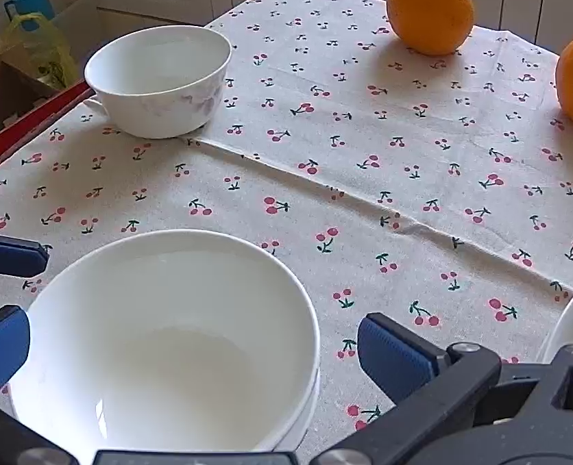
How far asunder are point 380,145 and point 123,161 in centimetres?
18.5

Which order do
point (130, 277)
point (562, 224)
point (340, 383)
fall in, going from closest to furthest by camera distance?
1. point (130, 277)
2. point (340, 383)
3. point (562, 224)

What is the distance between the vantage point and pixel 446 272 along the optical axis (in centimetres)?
28.1

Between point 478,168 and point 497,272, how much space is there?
9.0 centimetres

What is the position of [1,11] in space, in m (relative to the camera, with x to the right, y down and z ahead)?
(-1.014, -0.803, 1.515)

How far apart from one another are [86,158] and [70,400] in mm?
244

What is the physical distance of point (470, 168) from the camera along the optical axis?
33.8 cm

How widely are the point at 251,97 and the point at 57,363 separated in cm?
28.9

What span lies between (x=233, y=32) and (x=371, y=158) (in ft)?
0.75

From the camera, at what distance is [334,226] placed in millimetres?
307

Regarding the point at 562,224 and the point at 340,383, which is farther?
the point at 562,224

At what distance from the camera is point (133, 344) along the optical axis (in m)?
0.17

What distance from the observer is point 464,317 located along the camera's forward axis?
10.28 inches

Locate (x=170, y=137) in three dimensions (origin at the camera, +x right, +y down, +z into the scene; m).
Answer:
(-0.083, -0.068, 0.355)

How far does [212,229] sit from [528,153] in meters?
0.24

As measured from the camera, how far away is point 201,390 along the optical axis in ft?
0.54

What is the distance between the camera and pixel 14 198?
0.33 metres

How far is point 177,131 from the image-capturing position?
0.35 m

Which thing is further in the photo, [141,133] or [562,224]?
[141,133]

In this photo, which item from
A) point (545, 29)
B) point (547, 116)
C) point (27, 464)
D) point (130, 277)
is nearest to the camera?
point (27, 464)

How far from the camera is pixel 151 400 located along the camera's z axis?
163 mm

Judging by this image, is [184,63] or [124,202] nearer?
[124,202]

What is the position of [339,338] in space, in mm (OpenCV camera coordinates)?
(28, 54, 256)
